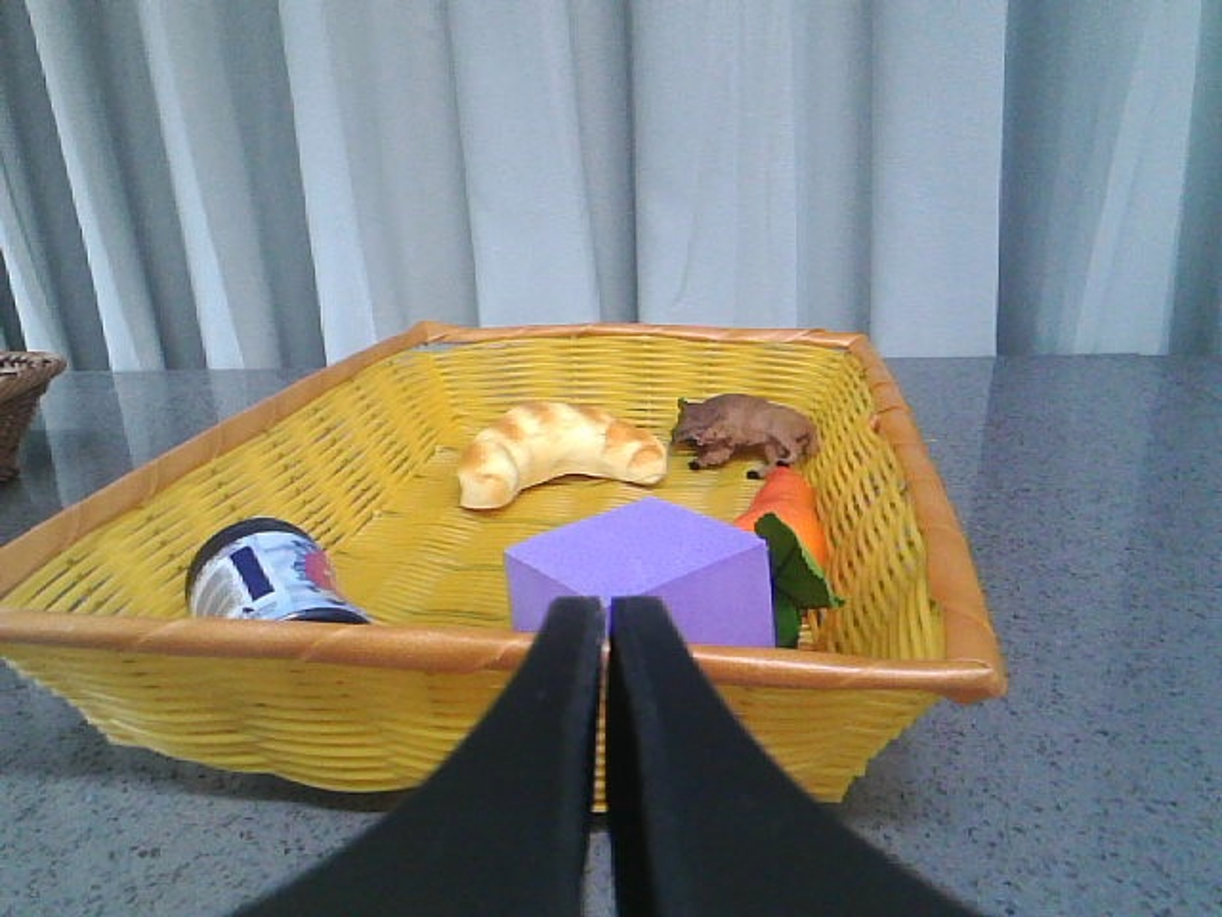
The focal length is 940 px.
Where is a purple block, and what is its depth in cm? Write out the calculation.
Location: (652, 545)
Endpoints: (506, 557), (769, 577)
Span in pixels = √((769 − 506)² + (577 − 557)²) = 264 px
Real span ≈ 8.2 cm
Distance = focal length × real span / span in pixels = 940 × 8.2 / 264 = 29.2 cm
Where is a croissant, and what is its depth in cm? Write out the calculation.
Location: (545, 440)
Endpoints: (458, 463), (651, 433)
Span in pixels = √((651 − 458)² + (463 − 433)²) = 195 px
Real span ≈ 10.5 cm
Distance = focal length × real span / span in pixels = 940 × 10.5 / 195 = 50.6 cm
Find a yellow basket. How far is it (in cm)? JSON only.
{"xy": [319, 705], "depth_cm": 24.6}
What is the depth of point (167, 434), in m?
0.640
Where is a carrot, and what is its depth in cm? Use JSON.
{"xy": [787, 495], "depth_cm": 38.2}
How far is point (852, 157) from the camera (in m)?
0.723
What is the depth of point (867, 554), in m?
0.338
